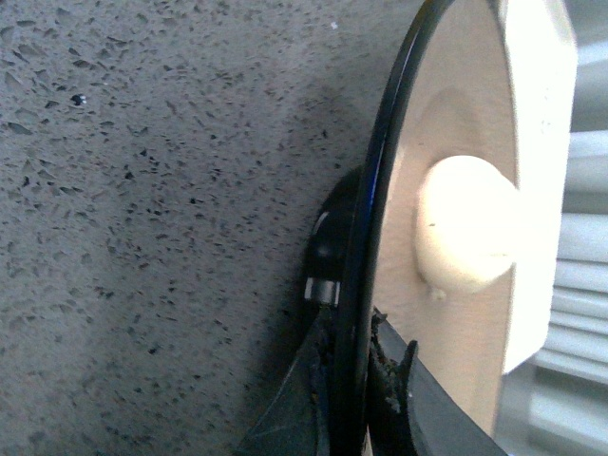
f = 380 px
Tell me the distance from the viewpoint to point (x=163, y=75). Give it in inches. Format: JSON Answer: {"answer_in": 4.0}
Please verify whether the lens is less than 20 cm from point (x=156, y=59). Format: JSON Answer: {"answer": true}
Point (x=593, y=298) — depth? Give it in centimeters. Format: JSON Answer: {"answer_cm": 48.3}
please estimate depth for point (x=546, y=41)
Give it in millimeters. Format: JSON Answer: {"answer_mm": 342}
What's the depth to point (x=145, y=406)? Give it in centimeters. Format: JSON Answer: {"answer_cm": 10.4}
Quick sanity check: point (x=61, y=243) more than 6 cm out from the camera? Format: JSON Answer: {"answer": true}
